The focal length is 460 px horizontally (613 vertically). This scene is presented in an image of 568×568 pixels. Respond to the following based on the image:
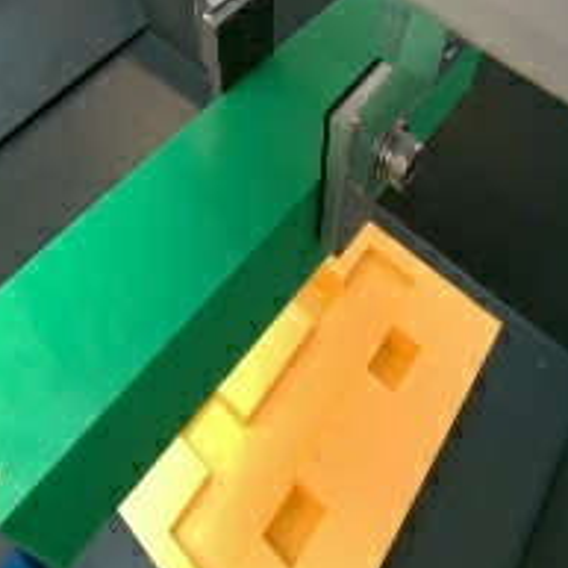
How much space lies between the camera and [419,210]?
0.400 m

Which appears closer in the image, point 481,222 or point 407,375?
point 407,375

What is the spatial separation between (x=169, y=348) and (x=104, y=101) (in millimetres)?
461

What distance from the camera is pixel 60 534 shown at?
97 mm

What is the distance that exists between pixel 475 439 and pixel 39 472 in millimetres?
317

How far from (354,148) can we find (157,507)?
216 mm

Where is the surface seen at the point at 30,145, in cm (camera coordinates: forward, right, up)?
(46.7, -26.6, 10.9)

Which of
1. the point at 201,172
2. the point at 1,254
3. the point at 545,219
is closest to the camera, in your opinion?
the point at 201,172

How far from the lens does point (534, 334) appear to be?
373mm

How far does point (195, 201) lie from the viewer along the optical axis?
116 mm

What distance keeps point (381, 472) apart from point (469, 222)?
181mm

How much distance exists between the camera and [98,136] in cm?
47.2

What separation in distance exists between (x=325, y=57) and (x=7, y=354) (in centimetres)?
10.9

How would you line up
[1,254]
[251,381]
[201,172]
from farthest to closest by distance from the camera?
[1,254] → [251,381] → [201,172]

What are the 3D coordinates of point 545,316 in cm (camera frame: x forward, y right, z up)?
(36.4, 20.4, -1.9)

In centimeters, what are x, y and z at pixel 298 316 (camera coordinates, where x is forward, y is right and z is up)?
(31.7, 1.0, -1.7)

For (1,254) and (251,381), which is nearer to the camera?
(251,381)

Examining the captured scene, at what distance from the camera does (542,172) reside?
315 millimetres

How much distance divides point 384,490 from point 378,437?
0.024m

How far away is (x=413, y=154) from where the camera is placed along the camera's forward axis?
0.109 metres

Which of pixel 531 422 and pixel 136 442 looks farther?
pixel 531 422

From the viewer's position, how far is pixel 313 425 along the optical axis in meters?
0.295

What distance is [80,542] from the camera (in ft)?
0.343
